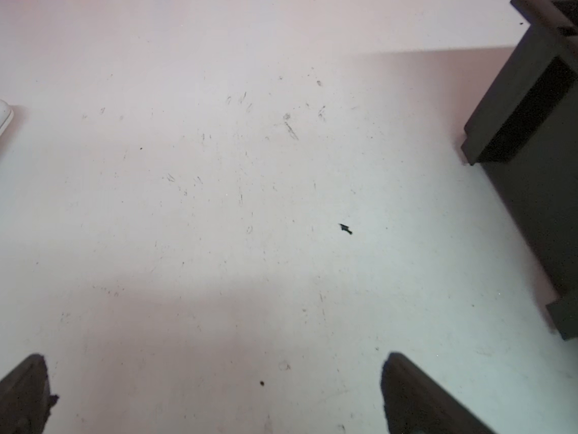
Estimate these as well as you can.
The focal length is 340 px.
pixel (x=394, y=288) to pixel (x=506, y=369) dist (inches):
1.9
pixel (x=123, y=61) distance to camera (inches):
10.2
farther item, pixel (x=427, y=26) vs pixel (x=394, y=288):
pixel (x=427, y=26)
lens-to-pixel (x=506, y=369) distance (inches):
6.9
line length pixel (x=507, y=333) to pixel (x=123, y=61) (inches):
11.7
